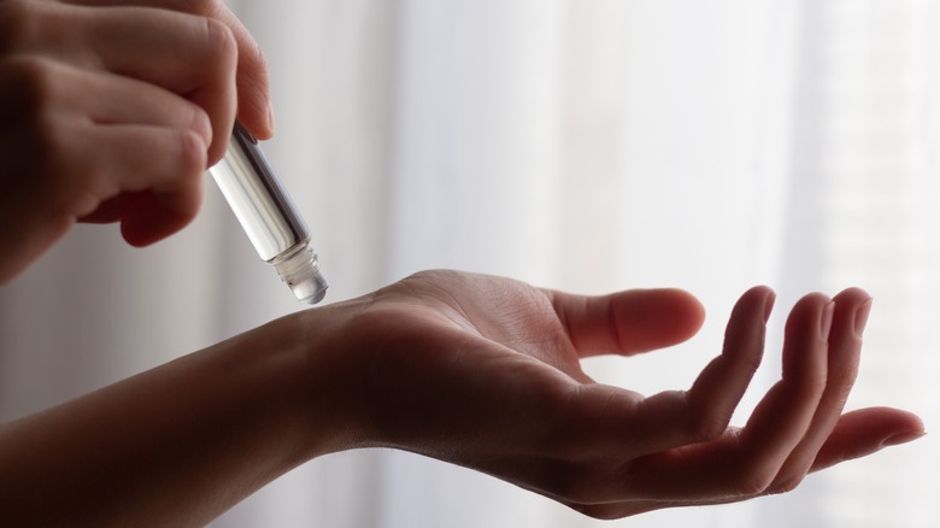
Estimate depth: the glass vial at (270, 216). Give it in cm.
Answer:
It's 43 cm away.
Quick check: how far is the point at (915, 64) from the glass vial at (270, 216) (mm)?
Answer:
About 328 mm, straight-line.
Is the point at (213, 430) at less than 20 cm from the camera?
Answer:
nope
